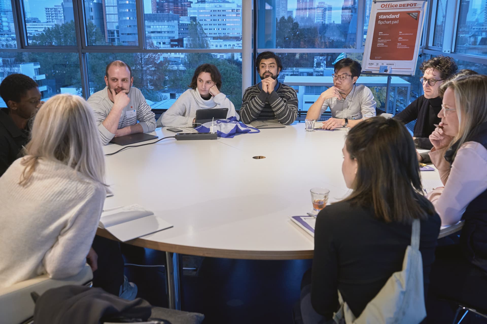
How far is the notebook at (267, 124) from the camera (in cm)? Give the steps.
Edge pixels: (251, 125), (282, 124)
Real span ≈ 27.4 cm
Apparent span = √((282 − 251)² + (125 − 124)²) = 31 px
Focal length ≈ 400 px
Distance from the camera = focal length × real span / apparent span = 400 × 27.4 / 31 = 353.5 cm
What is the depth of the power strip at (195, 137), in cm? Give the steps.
Edge pixels: (174, 136), (217, 136)
Real span ≈ 32.4 cm
Apparent span = 217 − 174 = 43 px
Distance from the camera = focal length × real span / apparent span = 400 × 32.4 / 43 = 301.4 cm
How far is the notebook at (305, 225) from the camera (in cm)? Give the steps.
Edge pixels: (290, 217), (314, 236)
Real span ≈ 11.8 cm
Apparent span = √((314 − 290)² + (236 − 217)²) = 31 px
Distance from the camera = focal length × real span / apparent span = 400 × 11.8 / 31 = 152.3 cm
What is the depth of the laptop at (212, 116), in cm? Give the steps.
Edge pixels: (195, 119), (228, 109)
Real span ≈ 28.2 cm
Apparent span = √((228 − 195)² + (119 − 109)²) = 34 px
Distance from the camera = focal length × real span / apparent span = 400 × 28.2 / 34 = 331.8 cm
